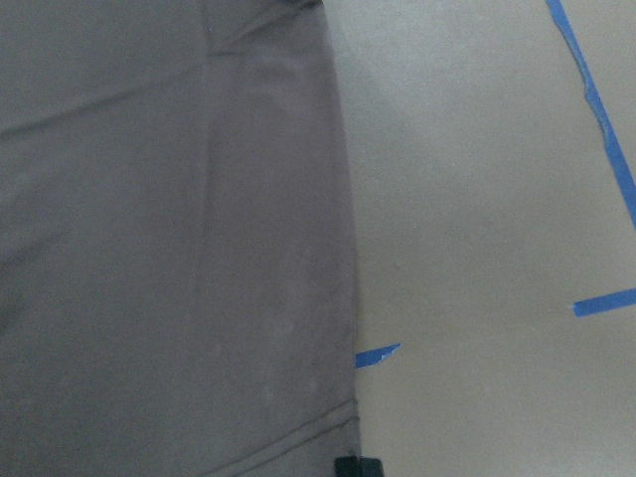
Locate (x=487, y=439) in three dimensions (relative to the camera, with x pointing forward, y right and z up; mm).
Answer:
(295, 108, -130)

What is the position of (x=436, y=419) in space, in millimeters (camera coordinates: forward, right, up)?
(303, 77, -120)

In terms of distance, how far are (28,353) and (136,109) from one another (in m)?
0.205

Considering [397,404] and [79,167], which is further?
[79,167]

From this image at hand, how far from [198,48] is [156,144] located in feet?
0.299

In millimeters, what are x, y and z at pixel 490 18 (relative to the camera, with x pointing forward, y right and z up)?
(348, 130, 166)

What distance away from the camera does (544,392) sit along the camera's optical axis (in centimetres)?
29.4

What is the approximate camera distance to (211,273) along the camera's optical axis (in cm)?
33.3

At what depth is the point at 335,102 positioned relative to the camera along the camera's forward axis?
35.9cm

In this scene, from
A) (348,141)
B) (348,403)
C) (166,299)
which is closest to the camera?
(348,403)

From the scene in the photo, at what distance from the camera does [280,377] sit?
31.0 centimetres

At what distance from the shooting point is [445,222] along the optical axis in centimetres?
32.6

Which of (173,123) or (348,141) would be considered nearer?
(348,141)

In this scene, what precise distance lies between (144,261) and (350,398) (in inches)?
7.00

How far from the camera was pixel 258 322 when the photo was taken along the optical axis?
0.321 metres

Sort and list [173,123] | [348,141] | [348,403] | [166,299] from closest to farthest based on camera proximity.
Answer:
[348,403] < [166,299] < [348,141] < [173,123]

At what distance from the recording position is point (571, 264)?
30.5cm

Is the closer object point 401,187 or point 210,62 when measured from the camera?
point 401,187

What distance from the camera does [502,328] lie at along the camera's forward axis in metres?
0.306

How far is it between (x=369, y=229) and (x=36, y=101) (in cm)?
31.7

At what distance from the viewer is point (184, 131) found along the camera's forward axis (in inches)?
14.61

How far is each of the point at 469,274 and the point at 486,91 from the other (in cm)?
13.6

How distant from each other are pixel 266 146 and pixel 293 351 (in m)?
0.157
